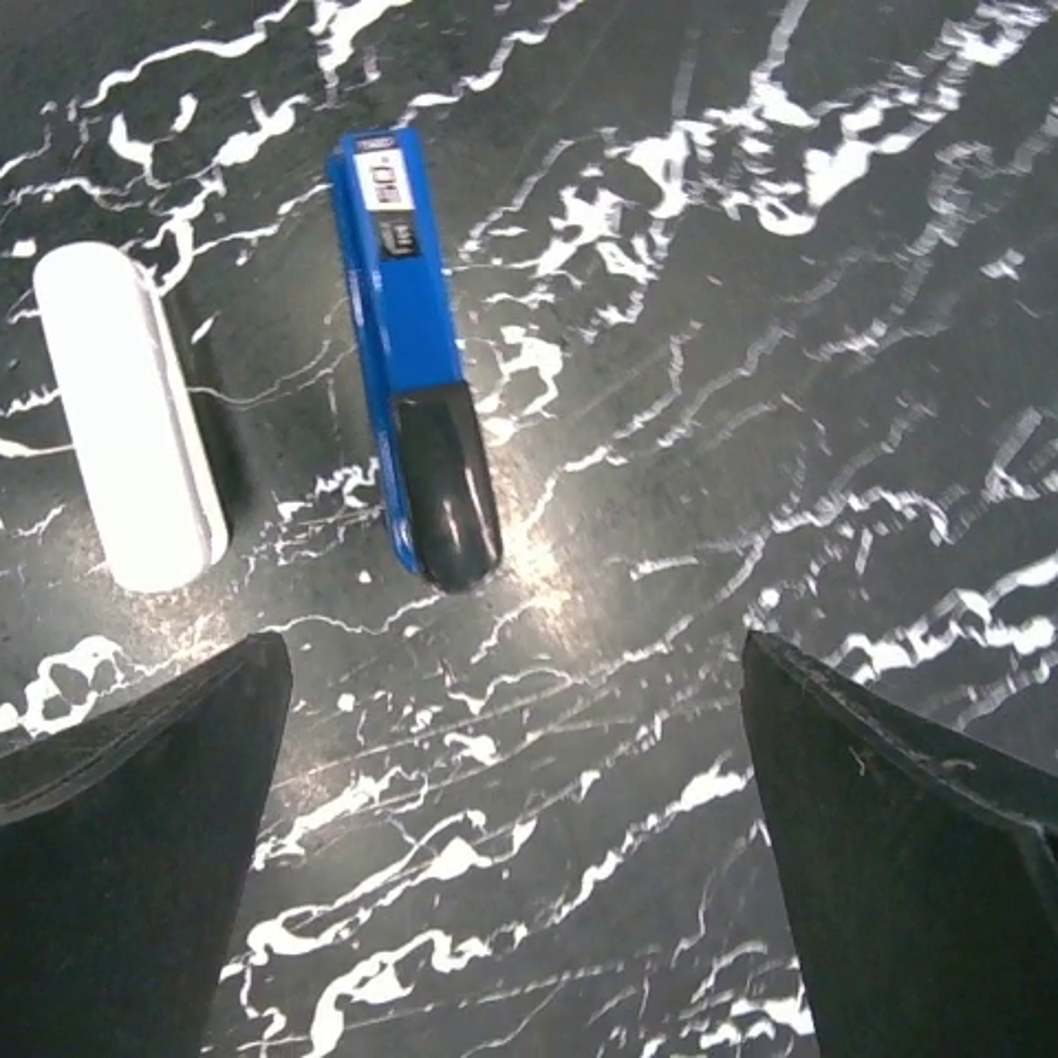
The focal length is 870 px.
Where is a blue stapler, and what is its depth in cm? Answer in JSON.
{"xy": [439, 501], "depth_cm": 26.0}
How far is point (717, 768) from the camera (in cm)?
36.3
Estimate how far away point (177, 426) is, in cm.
26.1
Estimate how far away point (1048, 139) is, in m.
0.340
